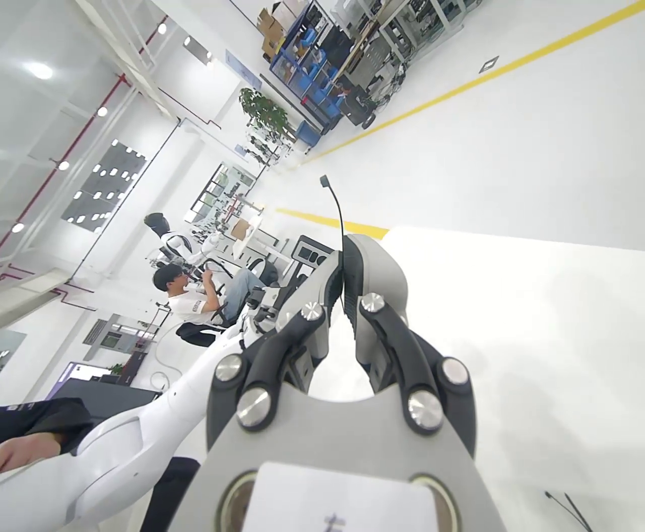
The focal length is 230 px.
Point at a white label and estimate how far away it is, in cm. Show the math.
Location: (292, 497)
Edge pixels: (251, 497), (433, 497)
Apparent size = 433 - 251 = 182 px
True size: about 3.6 cm
Distance from the camera = focal length * true size / apparent size = 230 * 3.6 / 182 = 4.5 cm
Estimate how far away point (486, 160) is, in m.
1.428
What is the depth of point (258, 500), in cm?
4.4
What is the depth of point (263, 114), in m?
5.090
